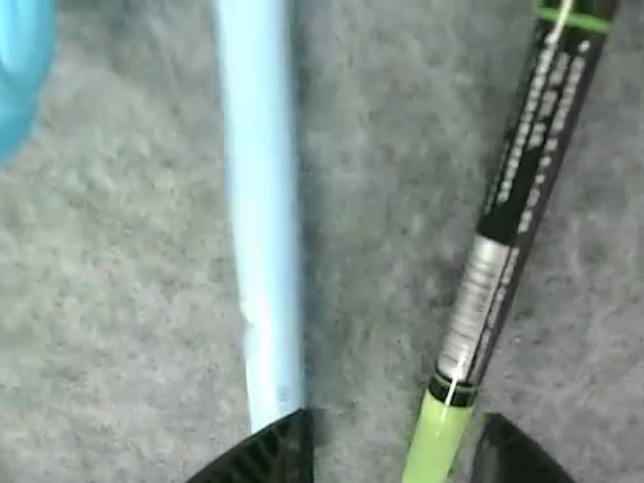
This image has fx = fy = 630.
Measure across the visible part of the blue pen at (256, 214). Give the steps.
True span ≈ 1.3 cm
Edges: (230, 216), (300, 212)
Span in pixels = √((300 − 230)² + (216 − 212)²) = 70 px
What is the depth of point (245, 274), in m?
0.12
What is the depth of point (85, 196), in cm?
12.2
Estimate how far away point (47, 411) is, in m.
0.14
